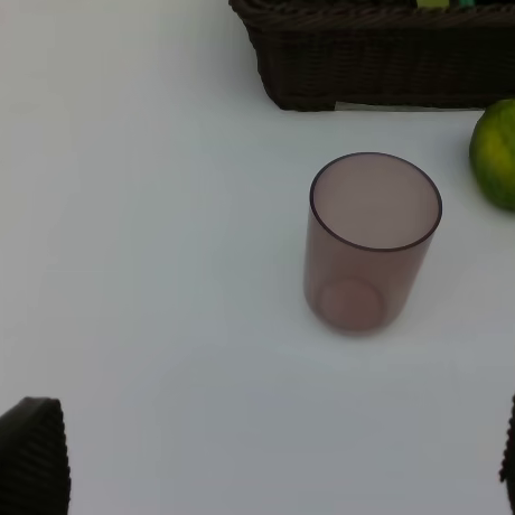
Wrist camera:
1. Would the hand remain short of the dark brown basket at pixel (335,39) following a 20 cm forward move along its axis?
yes
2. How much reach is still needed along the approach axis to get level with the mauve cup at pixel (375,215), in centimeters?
24.4 cm
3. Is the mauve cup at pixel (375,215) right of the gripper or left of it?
right
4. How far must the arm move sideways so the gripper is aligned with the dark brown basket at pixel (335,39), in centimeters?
right 4.5 cm
